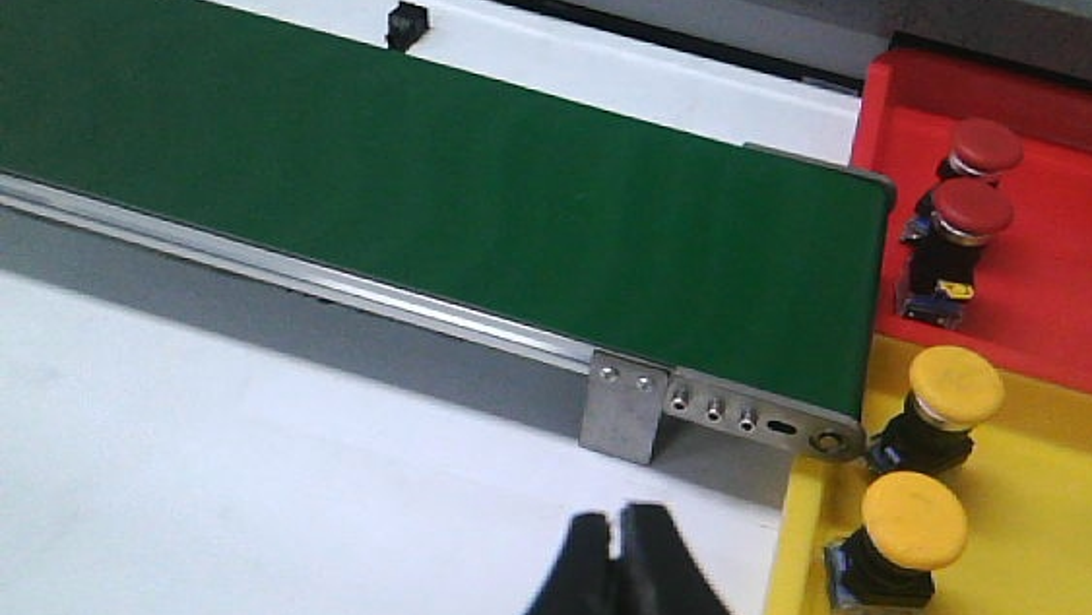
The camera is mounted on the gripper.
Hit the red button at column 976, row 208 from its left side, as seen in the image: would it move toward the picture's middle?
no

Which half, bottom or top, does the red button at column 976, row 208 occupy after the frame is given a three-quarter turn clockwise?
top

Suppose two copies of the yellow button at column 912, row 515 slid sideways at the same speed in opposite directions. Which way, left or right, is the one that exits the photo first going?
right

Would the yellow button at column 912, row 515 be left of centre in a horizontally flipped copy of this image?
yes

